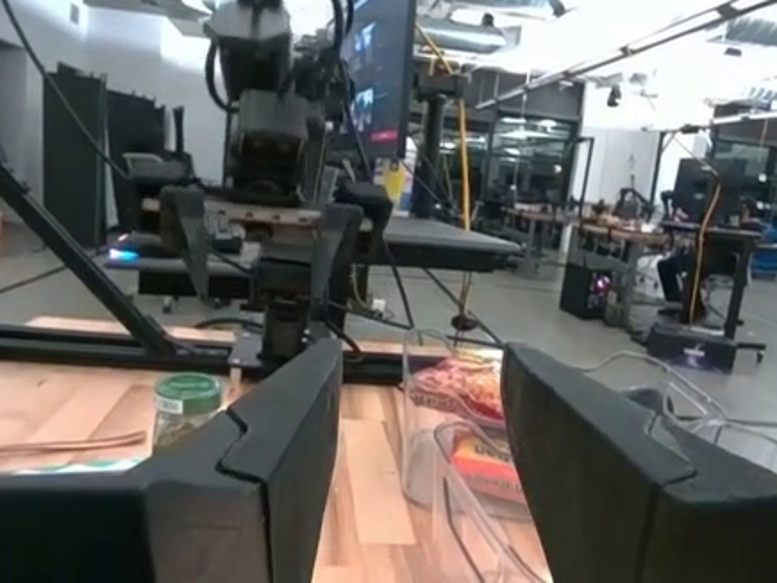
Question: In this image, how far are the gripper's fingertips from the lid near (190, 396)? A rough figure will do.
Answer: I'd put it at 29 centimetres.

